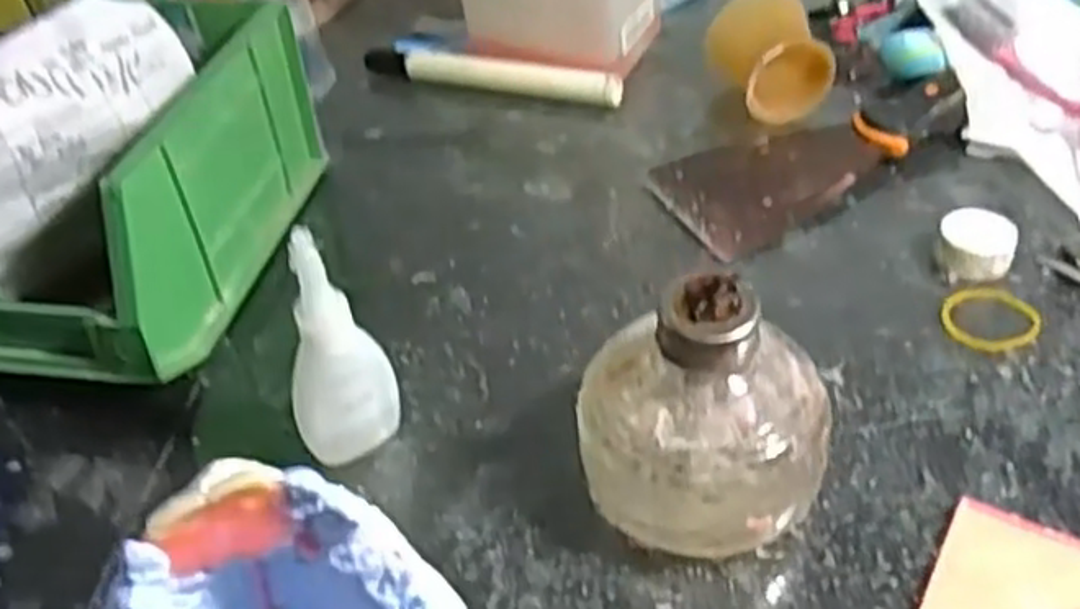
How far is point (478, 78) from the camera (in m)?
0.533
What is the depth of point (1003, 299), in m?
0.381
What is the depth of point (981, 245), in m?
0.396
